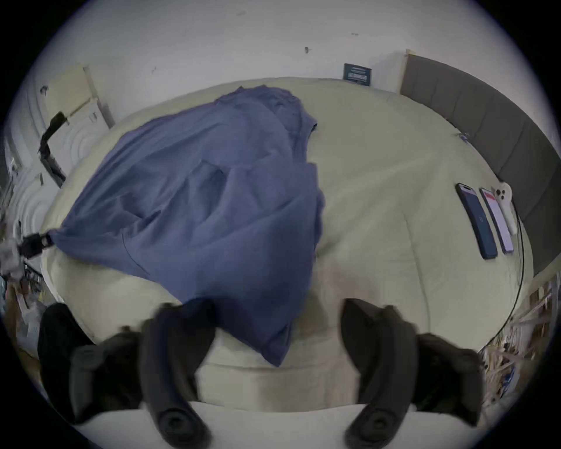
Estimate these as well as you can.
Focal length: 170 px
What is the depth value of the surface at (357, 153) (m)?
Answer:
0.217 m.
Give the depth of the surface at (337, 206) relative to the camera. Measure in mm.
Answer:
167 mm.
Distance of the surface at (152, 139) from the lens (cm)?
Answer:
29.6 cm.
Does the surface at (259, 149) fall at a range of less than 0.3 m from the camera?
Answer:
Yep.
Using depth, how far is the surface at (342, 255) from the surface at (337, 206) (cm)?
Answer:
5.5 cm.
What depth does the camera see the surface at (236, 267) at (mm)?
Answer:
172 mm.
